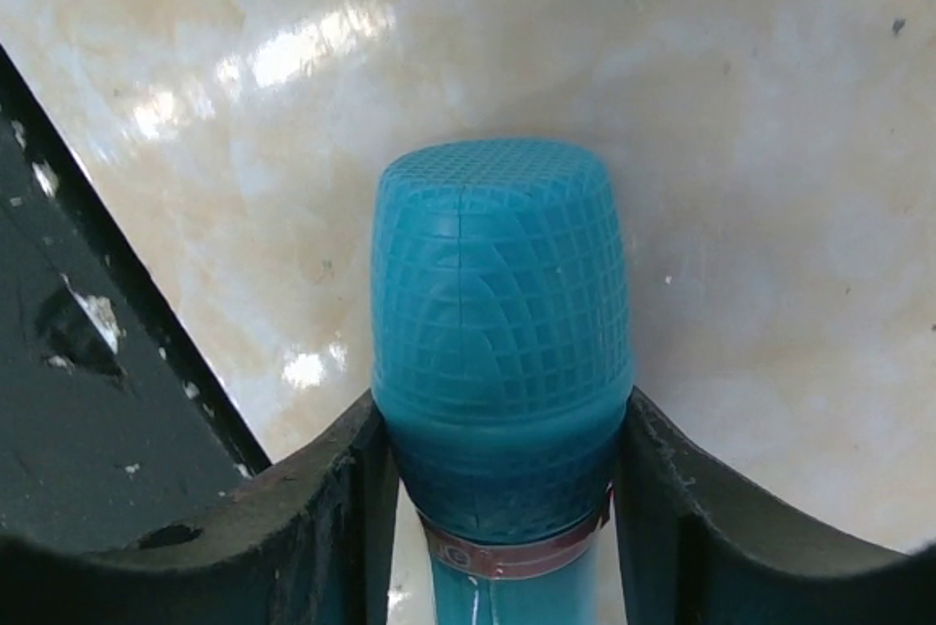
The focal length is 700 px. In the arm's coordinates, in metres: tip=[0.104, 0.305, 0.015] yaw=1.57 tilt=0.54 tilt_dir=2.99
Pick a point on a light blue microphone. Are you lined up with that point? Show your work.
Light blue microphone: at (502, 375)
Spot straight below the gripper: (510, 397)
Error right in the picture ≈ -0.005 m
Error up in the picture ≈ 0.021 m
Picture right, in the arm's axes = (cos(yaw), sin(yaw)) = (cos(1.57), sin(1.57)) = (0.001, 1.000)
Picture up, in the arm's axes = (-sin(yaw), cos(yaw)) = (-1.000, 0.001)
Move = error right · picture right + error up · picture up = -0.005 · (0.001, 1.000) + 0.021 · (-1.000, 0.001) = (-0.021, -0.005) m
Goal = tip + move = (0.104, 0.305) + (-0.021, -0.005) = (0.083, 0.300) m
Distance to move = √((-0.021)² + (-0.005)²) = 0.022 m
Lined up (within 0.02 m)? 0.022 ≥ 0.02, so no
